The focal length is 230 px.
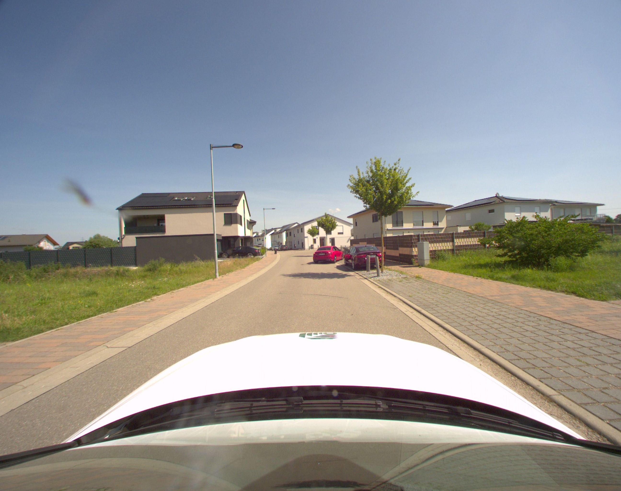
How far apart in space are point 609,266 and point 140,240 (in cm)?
3382

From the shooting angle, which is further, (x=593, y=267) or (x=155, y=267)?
(x=155, y=267)

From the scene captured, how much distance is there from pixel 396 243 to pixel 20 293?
59.2 ft

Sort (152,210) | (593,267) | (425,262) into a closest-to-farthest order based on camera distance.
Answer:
(593,267) < (425,262) < (152,210)

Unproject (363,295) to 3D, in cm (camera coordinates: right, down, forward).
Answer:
(146, 152, 700)

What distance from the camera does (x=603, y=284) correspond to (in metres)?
5.65

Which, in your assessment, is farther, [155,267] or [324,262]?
[155,267]

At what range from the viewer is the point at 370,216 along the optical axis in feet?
112

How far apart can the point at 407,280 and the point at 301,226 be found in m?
51.1

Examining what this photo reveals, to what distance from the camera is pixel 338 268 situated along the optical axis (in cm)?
1492

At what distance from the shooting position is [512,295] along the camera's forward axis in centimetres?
578

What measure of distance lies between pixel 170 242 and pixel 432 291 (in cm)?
2684

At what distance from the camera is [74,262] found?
24399 mm

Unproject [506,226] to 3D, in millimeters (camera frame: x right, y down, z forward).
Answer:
(8675, -772, 10509)

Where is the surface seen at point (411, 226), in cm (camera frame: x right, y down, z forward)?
(1326, -237, 3172)

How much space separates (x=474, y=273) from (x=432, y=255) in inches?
215

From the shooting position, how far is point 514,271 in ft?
25.9

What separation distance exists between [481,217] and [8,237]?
118339 mm

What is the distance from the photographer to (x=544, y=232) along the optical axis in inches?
387

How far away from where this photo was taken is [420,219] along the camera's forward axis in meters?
32.1

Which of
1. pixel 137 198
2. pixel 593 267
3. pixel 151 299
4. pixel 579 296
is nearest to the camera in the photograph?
pixel 579 296

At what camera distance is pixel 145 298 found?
6.81 metres

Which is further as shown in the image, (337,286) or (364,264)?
(364,264)
